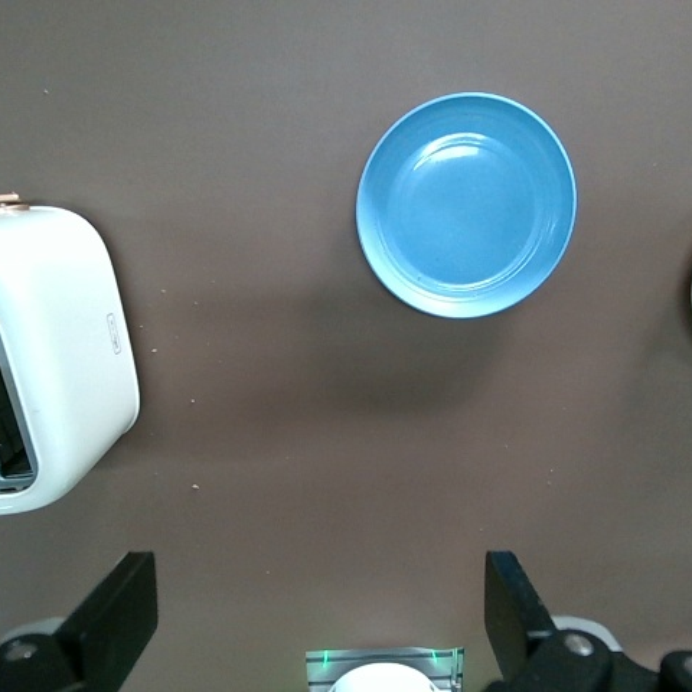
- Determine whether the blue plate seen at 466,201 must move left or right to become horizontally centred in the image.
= left
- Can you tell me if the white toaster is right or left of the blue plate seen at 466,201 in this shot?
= left
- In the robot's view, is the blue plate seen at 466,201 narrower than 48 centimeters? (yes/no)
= yes
